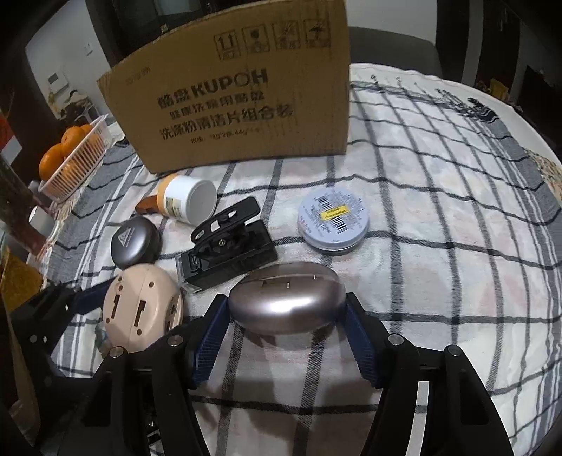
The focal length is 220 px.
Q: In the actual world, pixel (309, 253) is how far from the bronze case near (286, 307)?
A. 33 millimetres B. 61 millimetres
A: B
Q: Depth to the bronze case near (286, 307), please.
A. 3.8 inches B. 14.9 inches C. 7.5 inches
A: A
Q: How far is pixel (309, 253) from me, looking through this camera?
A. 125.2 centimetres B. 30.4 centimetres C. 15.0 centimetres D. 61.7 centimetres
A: C
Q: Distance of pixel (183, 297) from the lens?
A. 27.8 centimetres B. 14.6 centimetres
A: B
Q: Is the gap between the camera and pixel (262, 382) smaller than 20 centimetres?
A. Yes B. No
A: A
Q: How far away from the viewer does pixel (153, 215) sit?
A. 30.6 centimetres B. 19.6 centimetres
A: B
